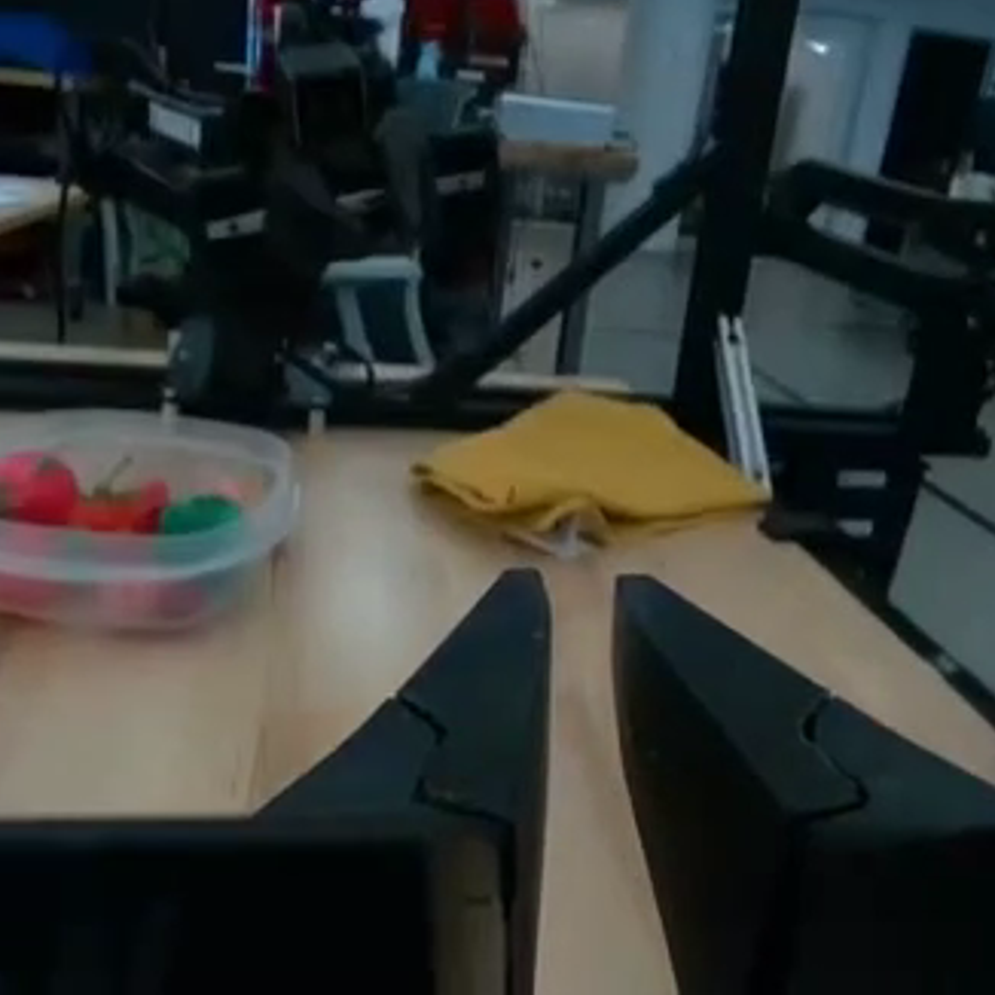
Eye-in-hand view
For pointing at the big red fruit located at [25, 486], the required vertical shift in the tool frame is down.
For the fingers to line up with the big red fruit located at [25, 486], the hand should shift 0.23 meters left.
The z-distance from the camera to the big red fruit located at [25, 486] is 0.47 meters.
